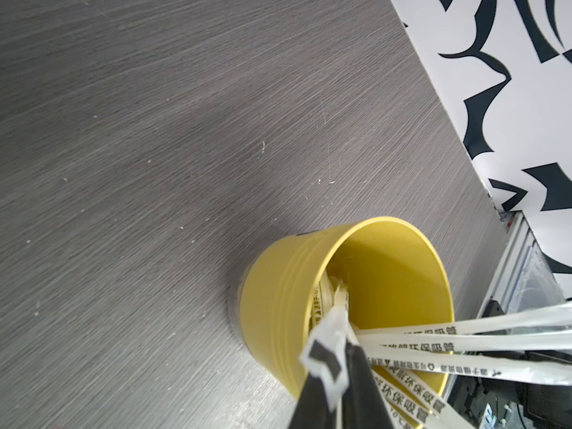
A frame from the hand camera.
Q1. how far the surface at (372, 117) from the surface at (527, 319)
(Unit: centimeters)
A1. 29.7

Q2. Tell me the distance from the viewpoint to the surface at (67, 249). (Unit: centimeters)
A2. 23.0

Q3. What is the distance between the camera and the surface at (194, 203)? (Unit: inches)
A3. 10.5

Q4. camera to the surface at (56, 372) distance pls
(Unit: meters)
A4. 0.222

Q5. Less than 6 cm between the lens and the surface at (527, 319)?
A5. no

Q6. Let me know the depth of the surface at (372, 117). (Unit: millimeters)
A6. 376

